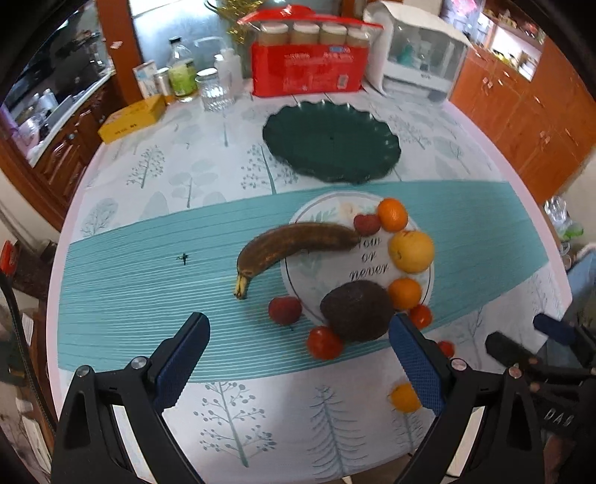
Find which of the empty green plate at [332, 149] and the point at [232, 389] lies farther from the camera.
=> empty green plate at [332, 149]
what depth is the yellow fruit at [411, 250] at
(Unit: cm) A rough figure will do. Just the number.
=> 23
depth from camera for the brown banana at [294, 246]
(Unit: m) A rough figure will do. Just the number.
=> 0.25
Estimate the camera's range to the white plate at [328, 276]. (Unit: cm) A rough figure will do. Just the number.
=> 26
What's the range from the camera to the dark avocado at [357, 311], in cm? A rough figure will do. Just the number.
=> 20
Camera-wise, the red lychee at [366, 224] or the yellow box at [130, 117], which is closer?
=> red lychee
